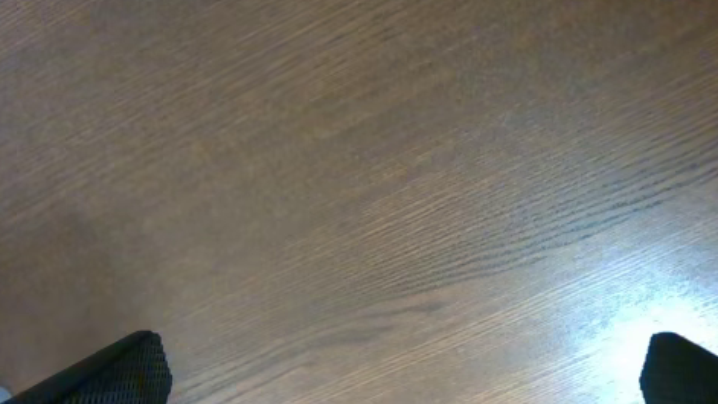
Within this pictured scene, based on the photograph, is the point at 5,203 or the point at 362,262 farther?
the point at 5,203

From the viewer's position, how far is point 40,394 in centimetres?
7.3

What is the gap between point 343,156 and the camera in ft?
1.062

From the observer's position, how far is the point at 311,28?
311mm

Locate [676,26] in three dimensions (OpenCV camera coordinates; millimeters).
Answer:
(197, -109, 285)

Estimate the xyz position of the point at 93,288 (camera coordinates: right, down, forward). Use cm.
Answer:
(-18.2, 6.0, 36.1)

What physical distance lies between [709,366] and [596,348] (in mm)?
286

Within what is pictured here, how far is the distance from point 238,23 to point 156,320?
8.28 inches

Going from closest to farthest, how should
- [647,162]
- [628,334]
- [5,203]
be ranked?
[647,162]
[628,334]
[5,203]

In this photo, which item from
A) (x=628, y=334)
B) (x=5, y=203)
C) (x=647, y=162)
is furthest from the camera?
(x=5, y=203)

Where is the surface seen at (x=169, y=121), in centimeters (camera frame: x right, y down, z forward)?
(-12.3, -5.3, 33.3)

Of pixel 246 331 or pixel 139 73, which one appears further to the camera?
pixel 246 331

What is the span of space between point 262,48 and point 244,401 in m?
0.244

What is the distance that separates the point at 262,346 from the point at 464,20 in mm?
257

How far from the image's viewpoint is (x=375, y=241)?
33.2 centimetres

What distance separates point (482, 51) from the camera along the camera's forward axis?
301 millimetres

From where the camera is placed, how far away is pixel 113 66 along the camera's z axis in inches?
13.01

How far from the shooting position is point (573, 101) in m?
0.300

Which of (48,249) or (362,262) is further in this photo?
(48,249)

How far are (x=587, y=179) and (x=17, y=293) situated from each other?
1.303ft

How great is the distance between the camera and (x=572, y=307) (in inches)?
12.75

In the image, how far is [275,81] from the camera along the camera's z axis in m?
0.320

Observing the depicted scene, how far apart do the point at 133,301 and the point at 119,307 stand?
11 millimetres
